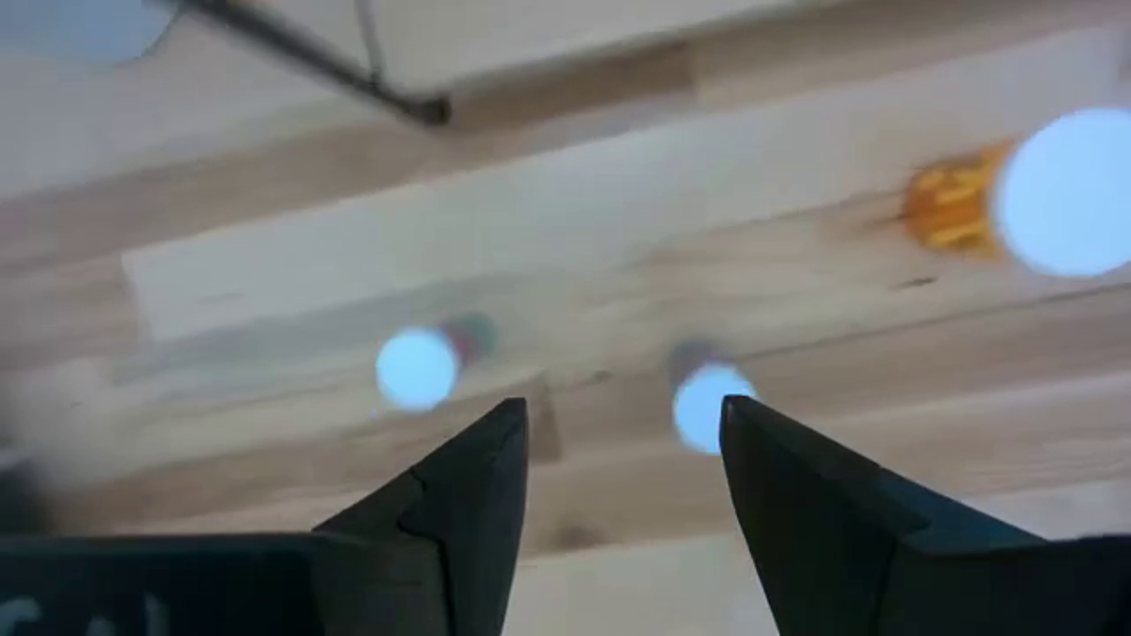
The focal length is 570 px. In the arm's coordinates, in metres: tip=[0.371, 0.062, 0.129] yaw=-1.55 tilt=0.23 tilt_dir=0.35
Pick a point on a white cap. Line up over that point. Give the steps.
White cap: at (1062, 193)
Where the gripper would land: (619, 327)
Offset right in the picture ≈ 0.119 m
Offset up in the picture ≈ 0.049 m
Picture right, in the arm's axes = (cos(yaw), sin(yaw)) = (cos(-1.55), sin(-1.55)) = (0.021, -1.000)
Picture up, in the arm's axes = (-sin(yaw), cos(yaw)) = (1.000, 0.021)
Move = offset right × picture right + offset up × picture up = 0.119 × (0.021, -1.000) + 0.049 × (1.000, 0.021) = (0.051, -0.118) m
New position = tip + move = (0.371, 0.062) + (0.051, -0.118) = (0.422, -0.056) m
Distance to move = √(0.051² + (-0.118)²) = 0.129 m
Lined up before the move (within 0.02 m)? 0.129 ≥ 0.02, so no
